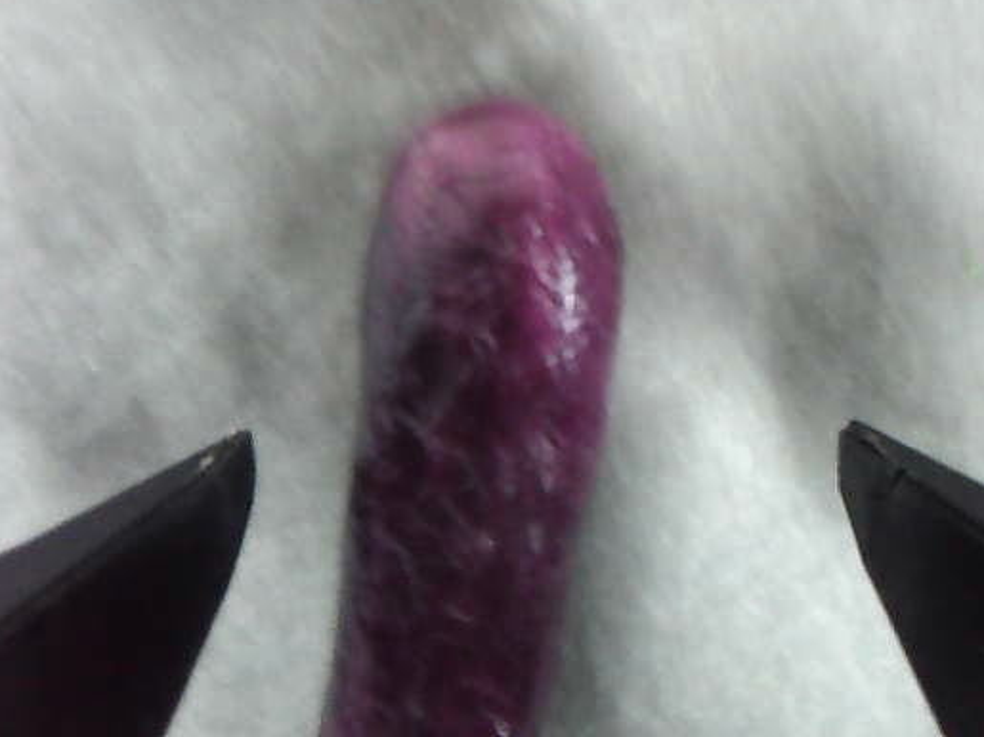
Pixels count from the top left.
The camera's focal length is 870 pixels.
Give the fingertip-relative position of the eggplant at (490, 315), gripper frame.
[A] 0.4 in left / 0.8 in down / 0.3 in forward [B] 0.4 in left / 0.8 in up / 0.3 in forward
B
